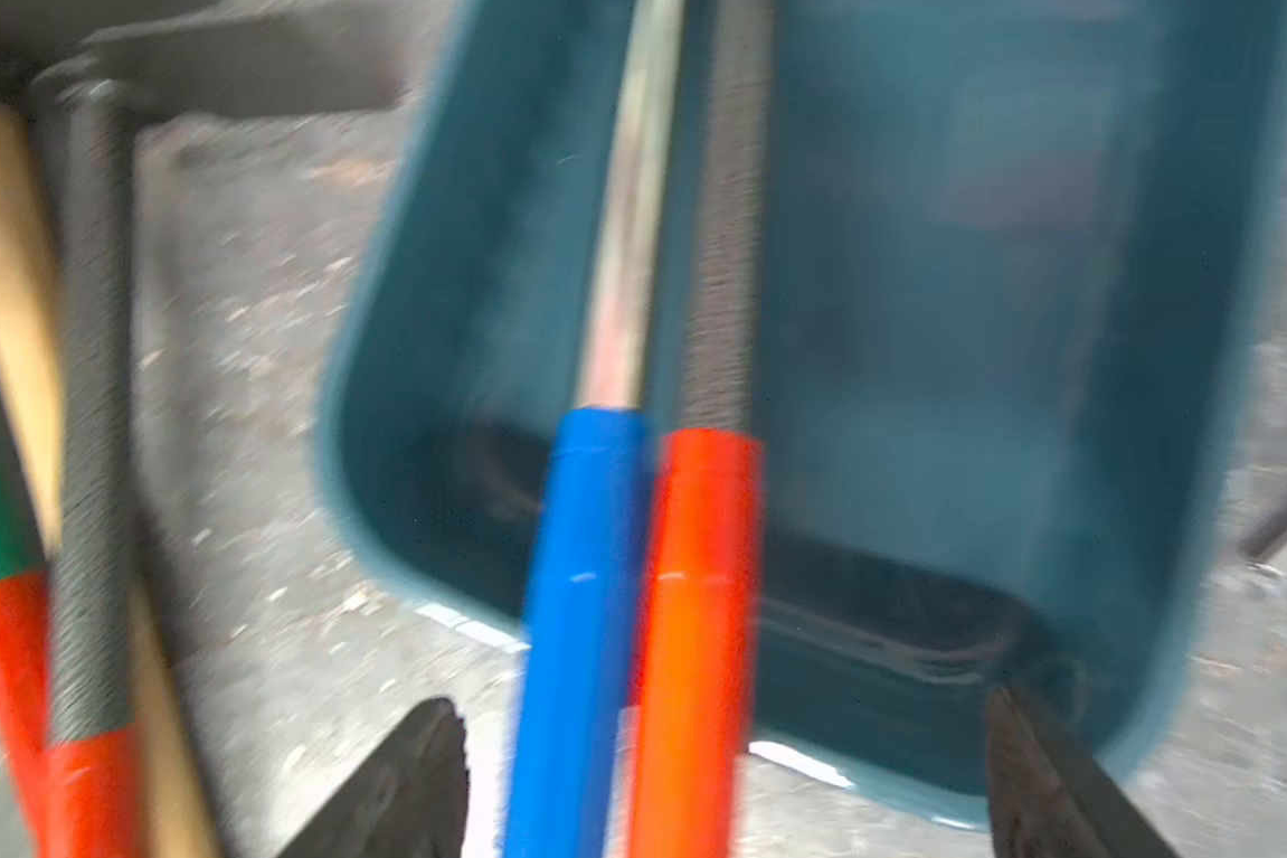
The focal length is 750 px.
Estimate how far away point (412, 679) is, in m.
0.282
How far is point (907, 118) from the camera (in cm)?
29.6
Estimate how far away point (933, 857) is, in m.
0.249
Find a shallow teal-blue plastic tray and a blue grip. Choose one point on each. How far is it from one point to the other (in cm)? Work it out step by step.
Shallow teal-blue plastic tray: pixel (1029, 101), depth ≈ 28.9 cm
Blue grip: pixel (589, 548), depth ≈ 19.0 cm
Difference in the image plane ≈ 20.3 cm
Depth difference = 28.9 − 19.0 = 9.9 cm
Distance = √(difference in the image plane² + depth difference²) = √(20.3² + 9.9²) = 22.6 cm
